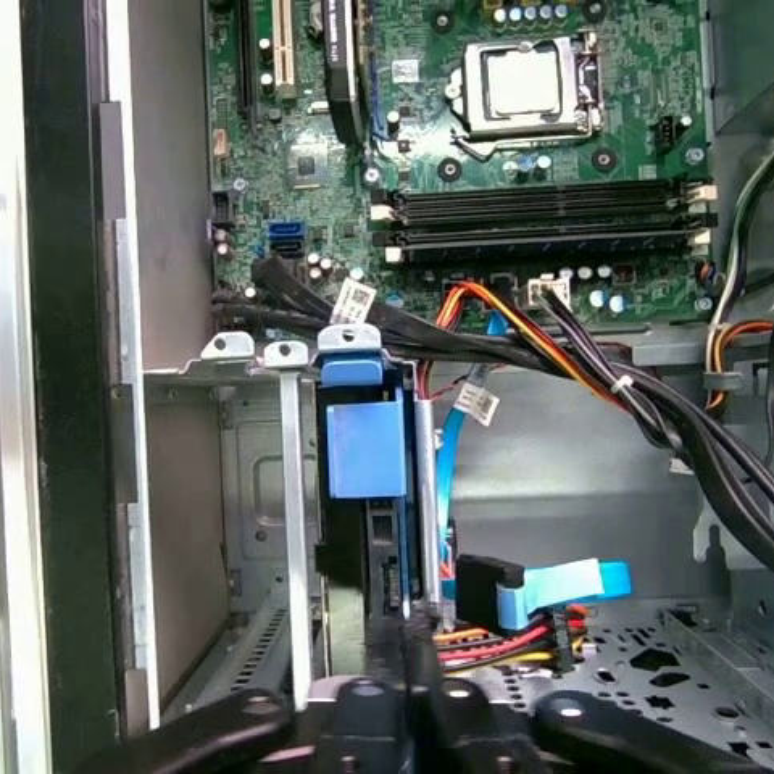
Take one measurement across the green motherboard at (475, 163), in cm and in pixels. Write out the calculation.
Real size ~ 24.4 cm
Endpoints: (212, 163), (708, 163)
Size in pixels = 708 - 212 = 496 px
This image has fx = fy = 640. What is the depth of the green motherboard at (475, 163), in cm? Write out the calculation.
Depth = focal length * real size / size in pixels = 640 * 24.4 / 496 = 31.5 cm
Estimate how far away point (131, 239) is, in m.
0.17
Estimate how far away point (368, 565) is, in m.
0.18
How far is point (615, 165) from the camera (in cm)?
30.9
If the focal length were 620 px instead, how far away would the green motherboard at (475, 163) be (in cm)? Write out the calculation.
Depth = focal length * real size / size in pixels = 620 * 24.4 / 496 = 30.5 cm
